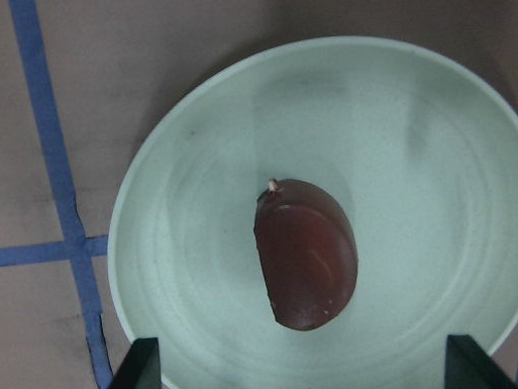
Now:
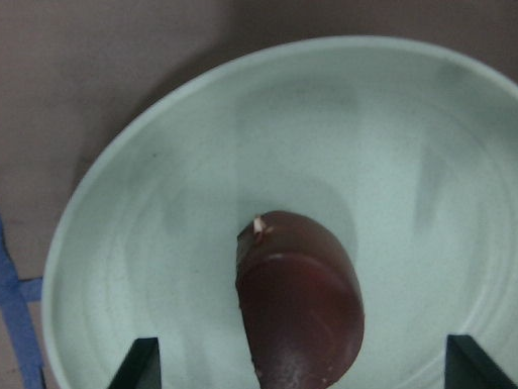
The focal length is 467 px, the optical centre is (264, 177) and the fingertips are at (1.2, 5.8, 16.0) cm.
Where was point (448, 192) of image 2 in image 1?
[430, 165]
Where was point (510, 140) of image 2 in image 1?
[474, 119]
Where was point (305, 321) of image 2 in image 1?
[308, 259]
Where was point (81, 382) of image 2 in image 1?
[134, 318]
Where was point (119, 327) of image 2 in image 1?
[164, 278]
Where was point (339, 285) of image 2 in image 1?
[335, 231]
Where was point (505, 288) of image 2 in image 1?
[485, 249]
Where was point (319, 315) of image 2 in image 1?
[319, 253]
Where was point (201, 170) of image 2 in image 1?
[228, 146]
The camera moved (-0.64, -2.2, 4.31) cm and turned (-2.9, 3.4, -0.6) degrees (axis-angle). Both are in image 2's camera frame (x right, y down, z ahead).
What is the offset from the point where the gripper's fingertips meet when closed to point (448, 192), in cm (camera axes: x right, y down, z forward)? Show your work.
In image 1: (430, 165)
Lens distortion: small
Corrected for the turn = (430, 165) rotated by (2.9, -3.4, 0.6) degrees = (400, 143)
Parallax in y = 143 - 192 = -49 px
Pixels from centre = 143 - 177 = -34 px
Depth = (focal length * move down - pixels from centre * move ahead) / parallax = (467 * (-2.2) - (-34) * 4.31) / (-49) = (-1027.4 - (-146.54)) / (-49) = -880.86 / (-49) = 18.0 cm
Right of the camera = (x - centre x) * depth / focal length = (448 - 264) * 18.0 / 467 = 7.1 cm
Down from the camera = (y - centre y) * depth / focal length = (192 - 177) * 18.0 / 467 = 0.6 cm
Offset = (right, down, depth) - fingertips = (7.1, 0.6, 18.0) - (1.2, 5.8, 16.0) = (5.9, -5.2, 2.0) cm
Would closing now pinch that exact spot? no
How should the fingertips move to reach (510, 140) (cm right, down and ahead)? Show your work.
In image 1: (474, 119)
Lens distortion: small
Corrected for the turn = (474, 119) rotated by (2.9, -3.4, 0.6) degrees = (444, 99)
Parallax in x = 444 - 510 = -66 px
Pixels from centre = 444 - 264 = 180 px
Depth = (focal length * move right - pixels from centre * move ahead) / parallax = (467 * (-0.64) - 180 * 4.31) / (-66) = (-298.88 - 775.8) / (-66) = -1074.68 / (-66) = 16.3 cm
Right of the camera = (x - centre x) * depth / focal length = (510 - 264) * 16.3 / 467 = 8.6 cm
Down from the camera = (y - centre y) * depth / focal length = (140 - 177) * 16.3 / 467 = -1.3 cm
Offset = (right, down, depth) - fingertips = (8.6, -1.3, 16.3) - (1.2, 5.8, 16.0) = (7.4, -7.1, 0.3) cm
Would closing now pinch that exact spot? no
